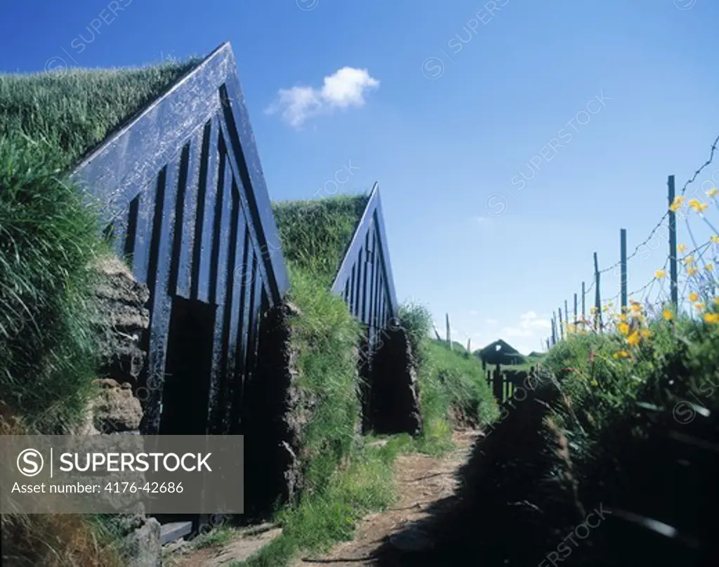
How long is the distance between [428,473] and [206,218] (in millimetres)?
5894

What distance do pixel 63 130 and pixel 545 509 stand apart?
4.67 m

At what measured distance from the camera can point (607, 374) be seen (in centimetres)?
349

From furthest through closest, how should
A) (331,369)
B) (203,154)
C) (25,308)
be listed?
(331,369) → (203,154) → (25,308)

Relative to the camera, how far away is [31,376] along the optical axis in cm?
298

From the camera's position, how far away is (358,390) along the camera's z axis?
8609mm

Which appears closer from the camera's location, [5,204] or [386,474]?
[5,204]

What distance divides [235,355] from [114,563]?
3400 millimetres

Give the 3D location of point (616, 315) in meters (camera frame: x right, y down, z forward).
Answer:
(1.96, 0.24, 4.23)

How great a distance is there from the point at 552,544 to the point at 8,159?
11.0ft

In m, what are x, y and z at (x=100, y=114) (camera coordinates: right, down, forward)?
(-2.34, -1.53, 5.00)

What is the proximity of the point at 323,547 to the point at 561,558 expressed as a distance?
3.58 meters

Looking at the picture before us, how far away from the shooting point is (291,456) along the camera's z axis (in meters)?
6.30

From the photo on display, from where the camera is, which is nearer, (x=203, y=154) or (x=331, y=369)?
(x=203, y=154)

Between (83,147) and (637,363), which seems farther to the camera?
(83,147)

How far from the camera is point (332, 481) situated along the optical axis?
7.11 metres

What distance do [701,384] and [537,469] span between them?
2.09m

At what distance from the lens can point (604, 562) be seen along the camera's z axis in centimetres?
193

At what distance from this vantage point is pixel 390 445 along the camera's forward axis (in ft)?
34.4

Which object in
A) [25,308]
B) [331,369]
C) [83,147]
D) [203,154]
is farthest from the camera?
[331,369]

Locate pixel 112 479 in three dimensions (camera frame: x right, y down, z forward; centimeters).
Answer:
(-155, 123, 348)

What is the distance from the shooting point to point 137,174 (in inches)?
182

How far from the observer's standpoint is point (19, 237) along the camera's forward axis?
2.85 meters
